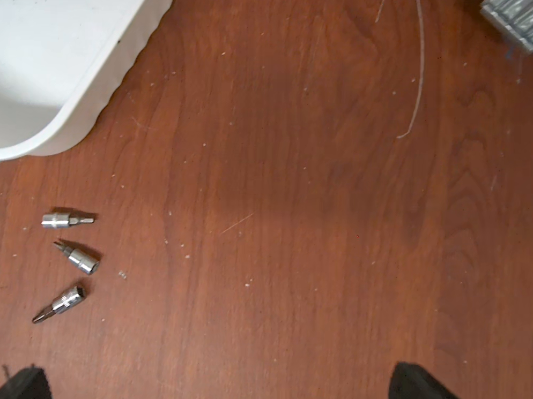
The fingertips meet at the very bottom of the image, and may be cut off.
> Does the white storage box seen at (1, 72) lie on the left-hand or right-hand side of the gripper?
left
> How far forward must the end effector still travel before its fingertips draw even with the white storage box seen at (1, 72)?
about 7.8 in
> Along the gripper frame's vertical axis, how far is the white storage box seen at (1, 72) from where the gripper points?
up by 1.6 in
